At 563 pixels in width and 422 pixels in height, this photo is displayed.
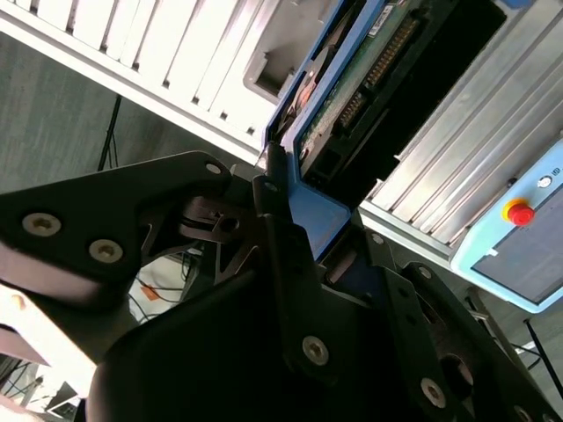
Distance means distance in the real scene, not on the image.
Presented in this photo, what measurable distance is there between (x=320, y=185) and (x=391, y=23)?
6.0 centimetres

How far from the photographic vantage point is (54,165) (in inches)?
53.57

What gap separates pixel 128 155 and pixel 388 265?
1.382 m

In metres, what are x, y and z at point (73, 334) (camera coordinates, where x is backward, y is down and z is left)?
(-0.065, 0.024, 0.039)

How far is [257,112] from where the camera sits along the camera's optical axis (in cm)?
44.7

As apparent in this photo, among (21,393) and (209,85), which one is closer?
(209,85)

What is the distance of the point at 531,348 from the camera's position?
1815 mm

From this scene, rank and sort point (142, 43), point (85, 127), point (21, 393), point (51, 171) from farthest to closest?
point (21, 393)
point (51, 171)
point (85, 127)
point (142, 43)

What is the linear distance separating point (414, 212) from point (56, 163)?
4.525 feet

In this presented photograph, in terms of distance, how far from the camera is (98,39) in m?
0.404

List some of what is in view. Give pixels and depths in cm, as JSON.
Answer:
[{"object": "disk", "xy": [352, 98], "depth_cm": 12.0}]

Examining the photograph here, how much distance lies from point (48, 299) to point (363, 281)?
0.277ft

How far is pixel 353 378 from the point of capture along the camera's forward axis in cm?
7.3

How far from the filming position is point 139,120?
1.267 metres

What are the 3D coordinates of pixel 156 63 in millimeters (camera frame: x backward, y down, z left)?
(-418, -175, 150)

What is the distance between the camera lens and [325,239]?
5.49 inches

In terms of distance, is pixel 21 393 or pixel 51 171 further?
pixel 21 393

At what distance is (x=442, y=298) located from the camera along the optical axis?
115 mm
